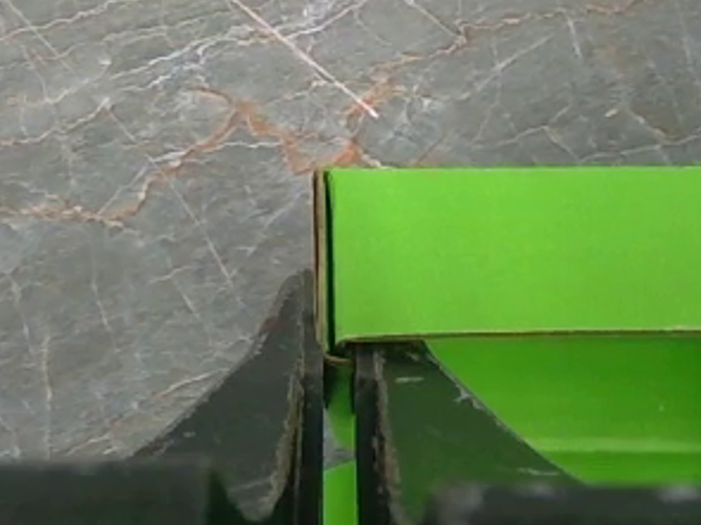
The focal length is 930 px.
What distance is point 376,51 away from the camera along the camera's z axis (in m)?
0.210

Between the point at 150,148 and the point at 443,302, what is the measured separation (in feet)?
0.378

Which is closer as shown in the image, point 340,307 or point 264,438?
point 264,438

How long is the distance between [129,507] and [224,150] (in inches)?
6.88

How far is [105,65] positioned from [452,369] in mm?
105

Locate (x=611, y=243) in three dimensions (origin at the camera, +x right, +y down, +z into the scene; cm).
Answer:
(3.1, -0.2, 10.9)

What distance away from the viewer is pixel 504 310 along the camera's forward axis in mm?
108

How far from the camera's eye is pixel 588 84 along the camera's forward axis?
0.672 feet

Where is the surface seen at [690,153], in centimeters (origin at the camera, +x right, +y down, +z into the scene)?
(7.3, -2.4, 19.9)

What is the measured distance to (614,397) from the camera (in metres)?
0.180

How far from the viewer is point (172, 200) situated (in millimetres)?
202

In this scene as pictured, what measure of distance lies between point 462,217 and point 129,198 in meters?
0.110

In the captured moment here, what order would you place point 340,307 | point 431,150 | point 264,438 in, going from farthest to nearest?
point 431,150
point 340,307
point 264,438

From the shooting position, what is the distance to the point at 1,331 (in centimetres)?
19.5

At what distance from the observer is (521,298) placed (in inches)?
4.24

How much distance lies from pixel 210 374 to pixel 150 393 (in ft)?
0.041

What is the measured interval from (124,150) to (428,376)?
12.3cm

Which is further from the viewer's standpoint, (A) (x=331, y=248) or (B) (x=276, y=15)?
(B) (x=276, y=15)

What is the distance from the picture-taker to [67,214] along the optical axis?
0.663 feet

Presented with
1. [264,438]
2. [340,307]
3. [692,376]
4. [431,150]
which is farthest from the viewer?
[431,150]

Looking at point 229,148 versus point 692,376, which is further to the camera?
point 229,148

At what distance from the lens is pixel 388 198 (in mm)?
114

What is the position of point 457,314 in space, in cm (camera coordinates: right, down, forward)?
(1.2, 0.6, 10.8)
